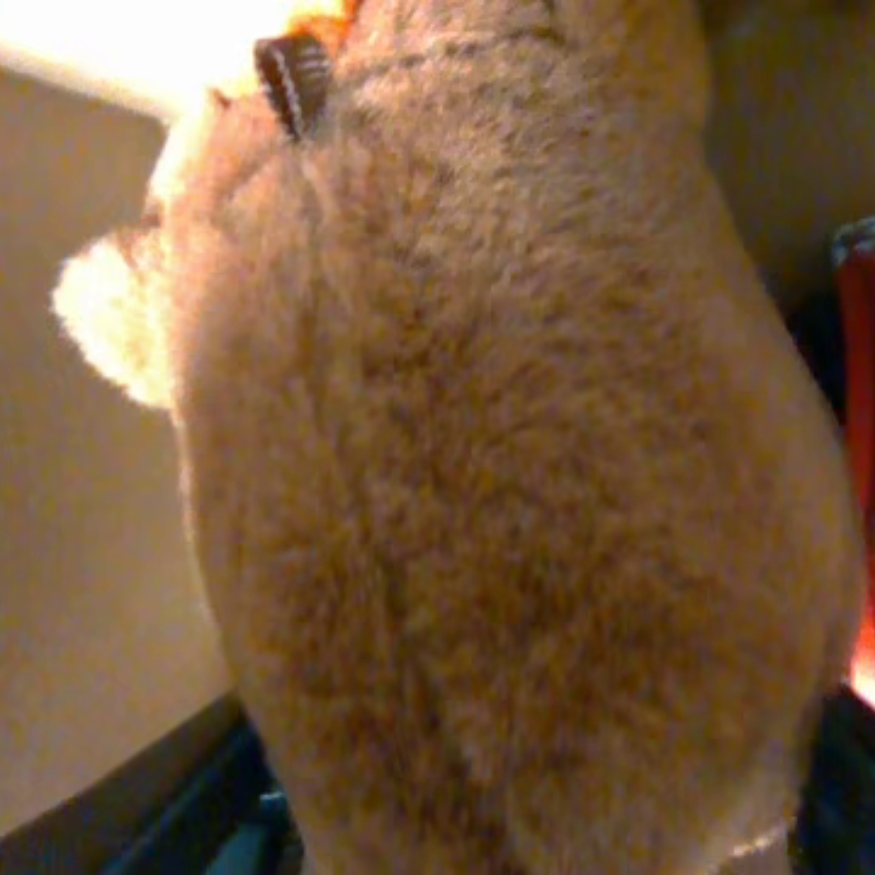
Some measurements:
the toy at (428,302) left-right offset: left 0.4in
